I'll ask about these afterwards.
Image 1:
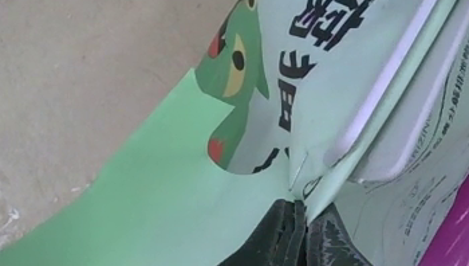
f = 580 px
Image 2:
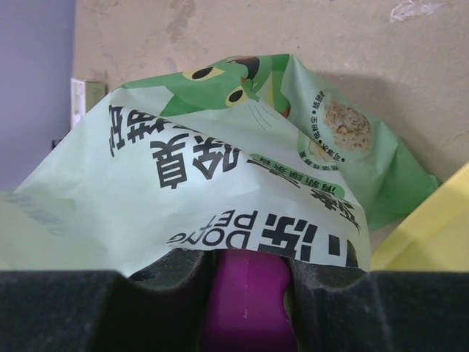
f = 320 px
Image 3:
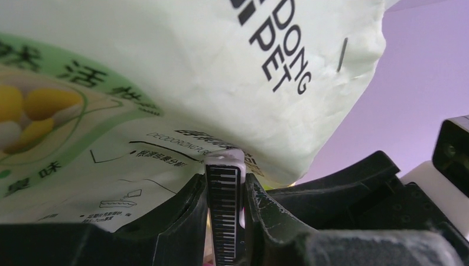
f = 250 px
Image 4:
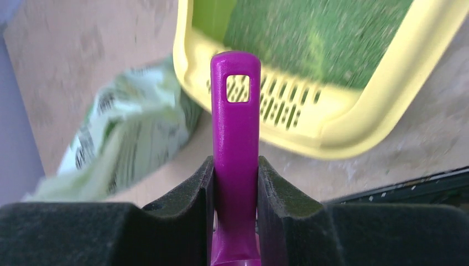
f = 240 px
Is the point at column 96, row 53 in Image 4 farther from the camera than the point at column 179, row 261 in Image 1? Yes
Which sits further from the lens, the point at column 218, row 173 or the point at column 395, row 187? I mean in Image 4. The point at column 395, row 187
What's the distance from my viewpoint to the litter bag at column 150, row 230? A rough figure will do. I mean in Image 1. 6 inches
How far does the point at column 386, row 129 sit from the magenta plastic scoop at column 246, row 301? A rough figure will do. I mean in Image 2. 6 inches
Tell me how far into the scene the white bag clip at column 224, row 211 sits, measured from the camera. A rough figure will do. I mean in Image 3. 5 inches
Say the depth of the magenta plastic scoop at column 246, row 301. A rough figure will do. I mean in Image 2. 3 inches
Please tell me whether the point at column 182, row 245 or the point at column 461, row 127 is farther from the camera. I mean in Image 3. The point at column 461, row 127
